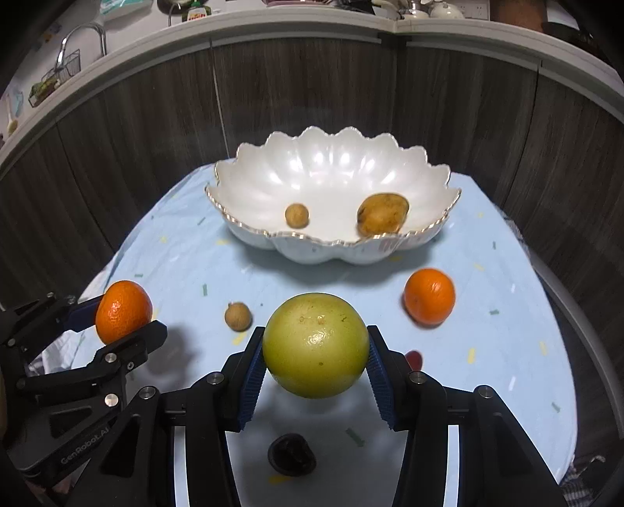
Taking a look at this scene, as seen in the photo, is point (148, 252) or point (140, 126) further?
point (140, 126)

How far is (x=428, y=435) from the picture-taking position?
48 millimetres

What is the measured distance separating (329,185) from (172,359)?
0.295 meters

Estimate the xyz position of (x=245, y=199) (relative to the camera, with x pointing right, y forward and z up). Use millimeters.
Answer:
(-87, 281, 85)

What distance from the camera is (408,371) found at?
8.0 cm

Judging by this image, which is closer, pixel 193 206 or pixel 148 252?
pixel 148 252

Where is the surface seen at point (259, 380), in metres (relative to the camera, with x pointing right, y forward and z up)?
(-0.024, 0.093, -0.048)

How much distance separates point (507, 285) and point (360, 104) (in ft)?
1.731

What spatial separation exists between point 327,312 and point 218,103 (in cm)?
50.8

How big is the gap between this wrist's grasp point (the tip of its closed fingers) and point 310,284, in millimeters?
93

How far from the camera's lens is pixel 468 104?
1.030 ft

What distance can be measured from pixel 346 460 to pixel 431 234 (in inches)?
7.28

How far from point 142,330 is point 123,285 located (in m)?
0.032

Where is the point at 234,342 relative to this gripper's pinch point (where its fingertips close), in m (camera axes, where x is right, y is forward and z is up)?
(-0.066, 0.051, -0.023)

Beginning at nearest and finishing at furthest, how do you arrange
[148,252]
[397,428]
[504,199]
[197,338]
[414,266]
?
1. [397,428]
2. [197,338]
3. [414,266]
4. [148,252]
5. [504,199]

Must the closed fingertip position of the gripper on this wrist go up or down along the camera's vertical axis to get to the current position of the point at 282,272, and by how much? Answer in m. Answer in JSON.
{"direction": "up", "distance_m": 0.032}

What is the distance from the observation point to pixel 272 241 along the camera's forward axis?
0.181 meters

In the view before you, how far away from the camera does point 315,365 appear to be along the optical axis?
82mm

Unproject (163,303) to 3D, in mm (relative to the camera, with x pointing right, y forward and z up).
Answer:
(-152, 204, -35)

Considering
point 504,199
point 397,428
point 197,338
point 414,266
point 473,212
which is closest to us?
point 397,428

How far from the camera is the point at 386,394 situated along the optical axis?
0.242 ft

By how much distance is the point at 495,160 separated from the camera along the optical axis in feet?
1.047

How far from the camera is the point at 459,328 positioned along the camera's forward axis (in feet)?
0.577

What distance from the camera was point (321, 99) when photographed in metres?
0.456

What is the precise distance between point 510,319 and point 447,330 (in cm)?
7.8

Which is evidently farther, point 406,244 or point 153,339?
point 406,244

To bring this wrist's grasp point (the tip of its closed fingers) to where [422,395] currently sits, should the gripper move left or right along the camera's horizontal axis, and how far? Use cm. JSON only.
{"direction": "right", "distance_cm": 3.4}
